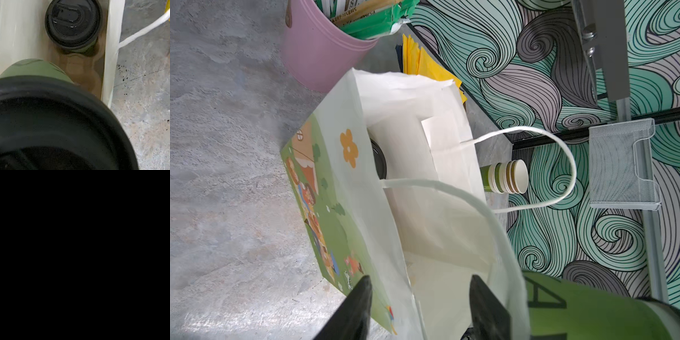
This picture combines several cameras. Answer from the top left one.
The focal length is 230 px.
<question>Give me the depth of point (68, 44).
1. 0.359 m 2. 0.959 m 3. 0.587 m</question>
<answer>1</answer>
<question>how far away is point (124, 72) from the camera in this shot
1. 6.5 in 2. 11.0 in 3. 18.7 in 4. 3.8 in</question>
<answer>3</answer>
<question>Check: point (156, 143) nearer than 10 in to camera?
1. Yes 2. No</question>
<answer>2</answer>
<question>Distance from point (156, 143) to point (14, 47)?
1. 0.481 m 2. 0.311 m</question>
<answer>2</answer>
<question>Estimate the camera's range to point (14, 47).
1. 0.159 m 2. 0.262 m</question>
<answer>2</answer>
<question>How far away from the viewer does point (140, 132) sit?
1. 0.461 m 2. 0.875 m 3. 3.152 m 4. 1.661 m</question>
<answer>1</answer>
